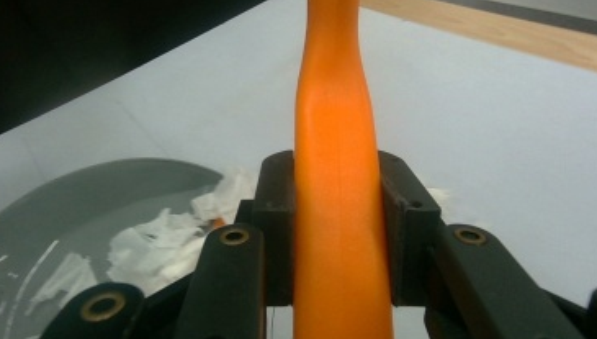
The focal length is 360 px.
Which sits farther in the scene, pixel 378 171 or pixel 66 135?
pixel 66 135

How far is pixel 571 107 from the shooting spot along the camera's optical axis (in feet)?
0.882

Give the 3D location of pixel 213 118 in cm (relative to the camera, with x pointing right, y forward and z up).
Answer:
(-7.8, 32.6, 4.7)

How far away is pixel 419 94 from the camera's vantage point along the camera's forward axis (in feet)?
0.997

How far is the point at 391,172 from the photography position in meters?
0.092

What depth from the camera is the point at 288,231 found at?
0.078 meters

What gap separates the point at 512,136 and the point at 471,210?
0.077m

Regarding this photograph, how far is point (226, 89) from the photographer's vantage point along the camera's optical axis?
0.354 metres

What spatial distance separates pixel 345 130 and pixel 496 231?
16.3cm

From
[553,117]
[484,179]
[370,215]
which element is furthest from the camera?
[553,117]

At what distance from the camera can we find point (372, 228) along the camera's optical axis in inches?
3.29

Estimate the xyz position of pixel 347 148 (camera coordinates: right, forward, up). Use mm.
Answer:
(13, 92, 6)

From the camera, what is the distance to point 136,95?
1.213 ft

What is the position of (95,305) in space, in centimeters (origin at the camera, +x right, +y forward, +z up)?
(-3.3, 5.8, -2.2)

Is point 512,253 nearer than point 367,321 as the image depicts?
No

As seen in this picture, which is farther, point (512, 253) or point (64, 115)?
point (64, 115)

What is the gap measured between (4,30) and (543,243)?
1.016m

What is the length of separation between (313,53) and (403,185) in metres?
0.051

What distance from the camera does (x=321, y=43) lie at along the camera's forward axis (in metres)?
0.107

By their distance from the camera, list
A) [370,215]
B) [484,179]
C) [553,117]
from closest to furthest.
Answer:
[370,215] → [484,179] → [553,117]

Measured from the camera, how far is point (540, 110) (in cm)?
27.2

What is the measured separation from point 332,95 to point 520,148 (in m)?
0.210

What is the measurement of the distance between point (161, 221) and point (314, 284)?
20.3cm
